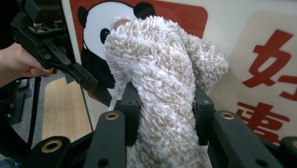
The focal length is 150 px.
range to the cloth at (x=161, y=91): 8 centimeters
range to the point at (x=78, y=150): 7 centimeters
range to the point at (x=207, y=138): 8 centimeters
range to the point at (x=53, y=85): 46 centimeters
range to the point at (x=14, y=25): 19 centimeters
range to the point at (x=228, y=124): 7 centimeters
